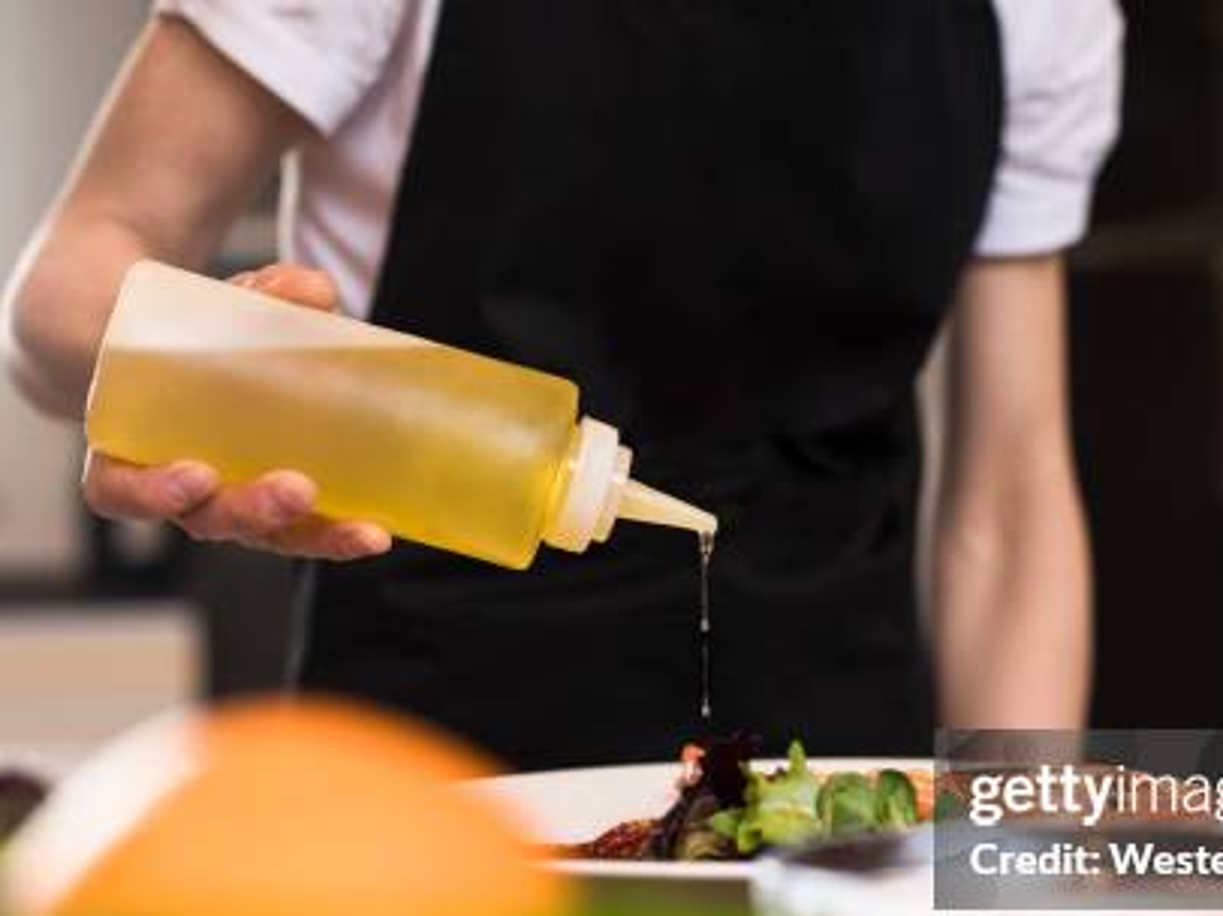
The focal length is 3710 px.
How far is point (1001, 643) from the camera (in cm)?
179.7
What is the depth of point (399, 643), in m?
1.652
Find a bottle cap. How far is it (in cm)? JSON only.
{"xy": [609, 492], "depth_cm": 114.4}
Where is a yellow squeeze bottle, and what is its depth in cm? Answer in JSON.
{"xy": [362, 420], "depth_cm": 117.1}
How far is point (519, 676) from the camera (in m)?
1.656
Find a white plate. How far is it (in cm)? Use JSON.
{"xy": [631, 799], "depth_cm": 125.4}
